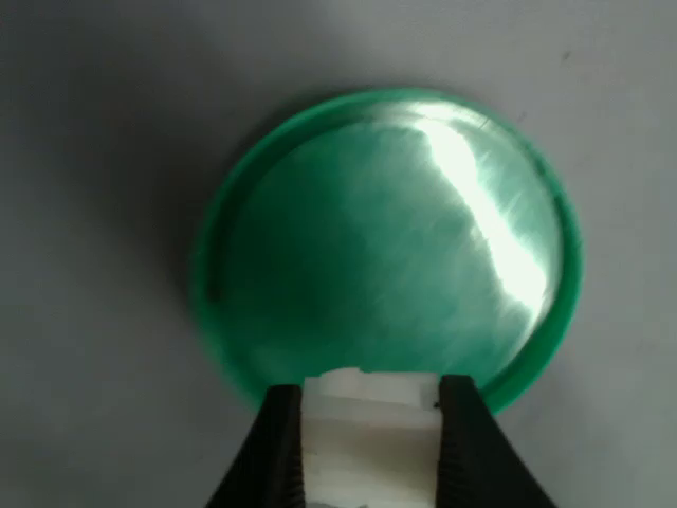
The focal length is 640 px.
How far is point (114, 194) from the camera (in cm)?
14.0
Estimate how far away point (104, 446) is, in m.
0.17
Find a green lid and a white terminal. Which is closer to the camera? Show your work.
Green lid: at (391, 243), depth ≈ 14.5 cm
White terminal: at (369, 429), depth ≈ 10.6 cm
Comparison: 10.6 < 14.5
Answer: white terminal
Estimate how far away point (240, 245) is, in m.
0.14
